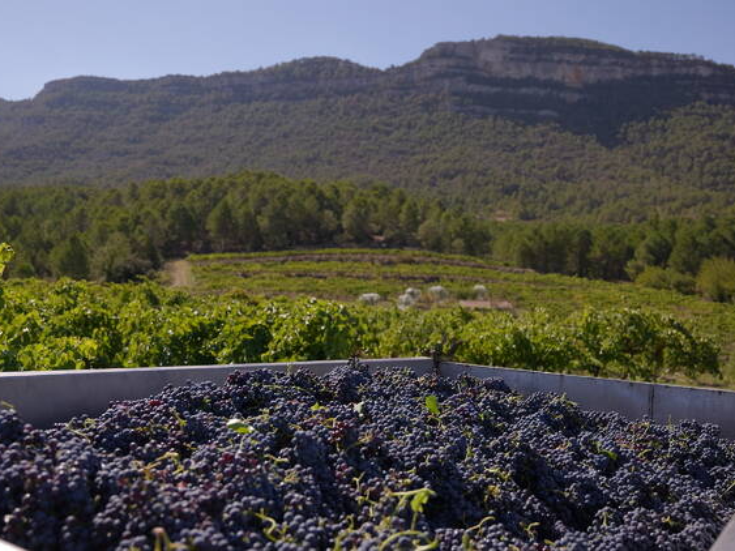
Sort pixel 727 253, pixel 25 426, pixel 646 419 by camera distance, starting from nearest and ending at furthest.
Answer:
pixel 25 426 → pixel 646 419 → pixel 727 253

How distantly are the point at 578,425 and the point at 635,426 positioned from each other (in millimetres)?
296

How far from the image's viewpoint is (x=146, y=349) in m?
6.28

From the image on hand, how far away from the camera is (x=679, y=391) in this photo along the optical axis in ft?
12.8

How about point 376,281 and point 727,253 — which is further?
point 727,253

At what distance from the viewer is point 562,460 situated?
2.60 metres

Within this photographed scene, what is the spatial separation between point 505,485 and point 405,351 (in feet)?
26.7

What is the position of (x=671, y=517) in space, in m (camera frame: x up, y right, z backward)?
(-0.88, 1.11, -2.25)

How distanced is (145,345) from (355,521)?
5.10 metres

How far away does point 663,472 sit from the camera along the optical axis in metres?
2.60

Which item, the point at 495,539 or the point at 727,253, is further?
the point at 727,253

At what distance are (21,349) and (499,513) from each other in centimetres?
401

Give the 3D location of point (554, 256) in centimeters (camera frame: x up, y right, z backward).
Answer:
(231, 2282, -7506)

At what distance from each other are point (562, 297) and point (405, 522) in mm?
52689

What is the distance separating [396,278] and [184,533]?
5553cm

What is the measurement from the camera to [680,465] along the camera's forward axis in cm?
289

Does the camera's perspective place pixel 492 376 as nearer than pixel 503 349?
Yes

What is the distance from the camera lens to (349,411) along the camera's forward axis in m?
2.52

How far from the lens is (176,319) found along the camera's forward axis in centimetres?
665

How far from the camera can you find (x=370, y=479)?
1.93 metres

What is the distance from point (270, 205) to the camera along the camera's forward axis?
72752 mm

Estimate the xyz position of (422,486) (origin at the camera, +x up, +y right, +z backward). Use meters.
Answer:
(-0.68, 0.18, -1.96)

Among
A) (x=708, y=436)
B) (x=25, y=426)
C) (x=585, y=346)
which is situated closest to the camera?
(x=25, y=426)
